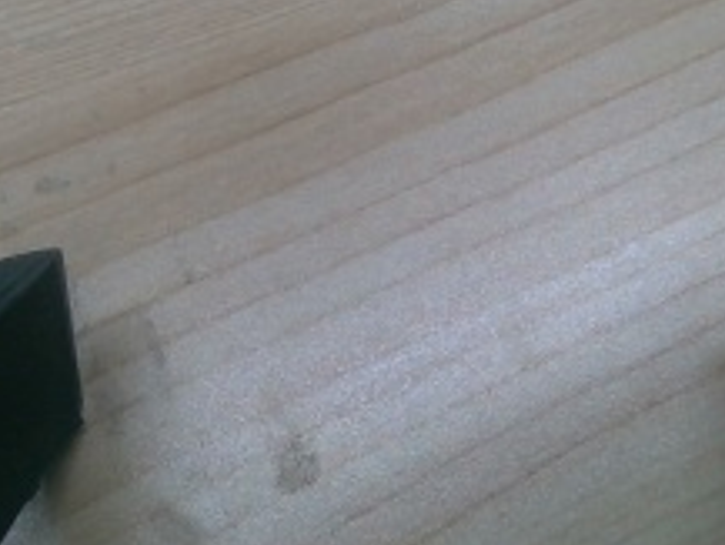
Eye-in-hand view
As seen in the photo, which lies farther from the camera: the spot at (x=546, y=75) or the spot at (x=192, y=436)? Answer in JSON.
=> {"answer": "spot at (x=546, y=75)"}
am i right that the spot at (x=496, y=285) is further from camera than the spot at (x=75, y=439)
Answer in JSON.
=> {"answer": true}
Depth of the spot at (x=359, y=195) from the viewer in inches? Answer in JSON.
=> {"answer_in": 5.7}
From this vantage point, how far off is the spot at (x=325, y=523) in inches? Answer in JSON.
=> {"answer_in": 4.9}
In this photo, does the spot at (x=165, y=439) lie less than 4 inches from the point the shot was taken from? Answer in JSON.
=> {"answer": false}
